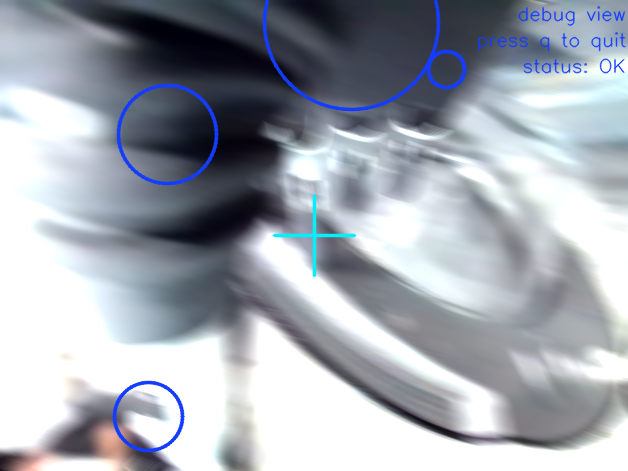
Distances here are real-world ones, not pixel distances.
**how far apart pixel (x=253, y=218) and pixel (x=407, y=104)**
Pixel (x=253, y=218) and pixel (x=407, y=104) sit about 5.6 centimeters from each other.

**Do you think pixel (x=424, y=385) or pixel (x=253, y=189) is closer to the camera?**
Looking at pixel (x=424, y=385) and pixel (x=253, y=189), what sits nearer the lens is pixel (x=253, y=189).

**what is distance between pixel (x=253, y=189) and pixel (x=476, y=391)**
The segment joining pixel (x=253, y=189) and pixel (x=476, y=391) has a length of 27.7 centimeters.

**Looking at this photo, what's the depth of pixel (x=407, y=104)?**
The distance from the camera to pixel (x=407, y=104) is 8.8 centimeters.

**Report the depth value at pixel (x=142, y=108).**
Pixel (x=142, y=108) lies at roughly 6.2 centimeters from the camera.

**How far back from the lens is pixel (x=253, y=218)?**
Relative to the camera, pixel (x=253, y=218) sits at a depth of 9.8 centimeters.

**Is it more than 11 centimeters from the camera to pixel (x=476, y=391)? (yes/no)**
Yes.

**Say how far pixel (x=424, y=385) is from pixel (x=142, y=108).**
The straight-line distance between pixel (x=424, y=385) and pixel (x=142, y=108) is 28.3 centimeters.

